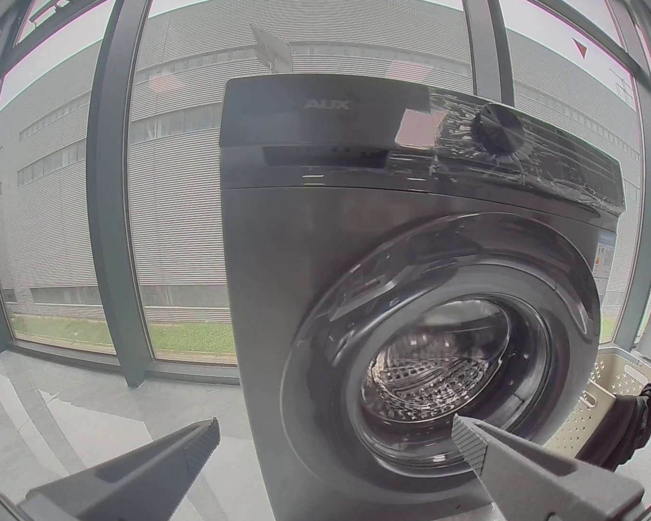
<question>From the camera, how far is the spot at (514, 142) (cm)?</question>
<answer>22.2 cm.</answer>
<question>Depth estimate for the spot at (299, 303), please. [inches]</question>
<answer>10.2 in.</answer>
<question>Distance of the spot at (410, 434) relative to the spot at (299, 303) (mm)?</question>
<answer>326 mm.</answer>
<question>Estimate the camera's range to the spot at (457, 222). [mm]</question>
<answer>213 mm.</answer>
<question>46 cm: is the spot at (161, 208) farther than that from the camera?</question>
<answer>Yep.</answer>
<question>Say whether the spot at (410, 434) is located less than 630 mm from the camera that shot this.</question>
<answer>Yep.</answer>
